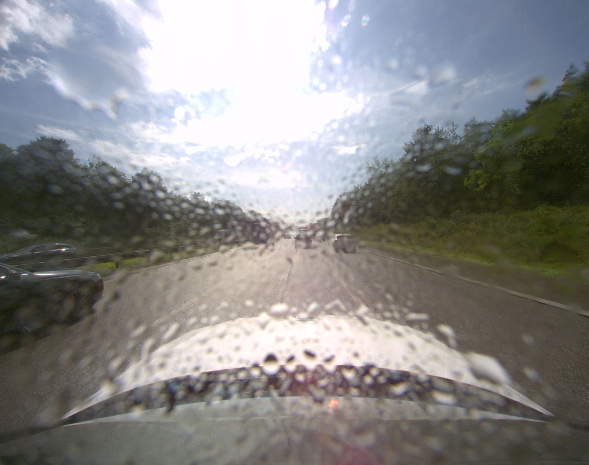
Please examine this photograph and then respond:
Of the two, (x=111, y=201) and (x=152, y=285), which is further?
(x=111, y=201)

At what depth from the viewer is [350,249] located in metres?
16.7

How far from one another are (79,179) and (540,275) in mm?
54338

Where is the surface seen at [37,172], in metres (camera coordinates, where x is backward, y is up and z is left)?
(-33.89, 8.90, 40.19)

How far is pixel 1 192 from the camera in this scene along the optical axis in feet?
101

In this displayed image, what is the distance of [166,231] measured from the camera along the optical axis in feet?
186

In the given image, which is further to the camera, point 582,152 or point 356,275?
point 582,152

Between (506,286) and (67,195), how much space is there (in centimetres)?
5147

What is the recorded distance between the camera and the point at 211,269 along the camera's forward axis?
9.14 meters

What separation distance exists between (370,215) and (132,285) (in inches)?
2037

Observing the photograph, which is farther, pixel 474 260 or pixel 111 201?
pixel 111 201

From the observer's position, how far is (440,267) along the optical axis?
29.9 ft

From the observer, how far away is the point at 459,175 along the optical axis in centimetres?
2336

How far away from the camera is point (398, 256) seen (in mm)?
13587

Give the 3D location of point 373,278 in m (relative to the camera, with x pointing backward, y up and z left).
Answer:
(-7.16, -1.53, -2.44)

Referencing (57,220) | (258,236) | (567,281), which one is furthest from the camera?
(57,220)

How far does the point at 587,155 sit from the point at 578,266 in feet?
34.6

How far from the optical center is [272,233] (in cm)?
2642

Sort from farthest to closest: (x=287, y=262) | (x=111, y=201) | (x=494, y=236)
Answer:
1. (x=111, y=201)
2. (x=494, y=236)
3. (x=287, y=262)

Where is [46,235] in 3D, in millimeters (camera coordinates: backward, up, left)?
(-29634, -529, 33872)

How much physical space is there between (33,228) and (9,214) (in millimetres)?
2575

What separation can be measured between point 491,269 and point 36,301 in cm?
1271

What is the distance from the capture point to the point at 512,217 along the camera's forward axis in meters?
15.0
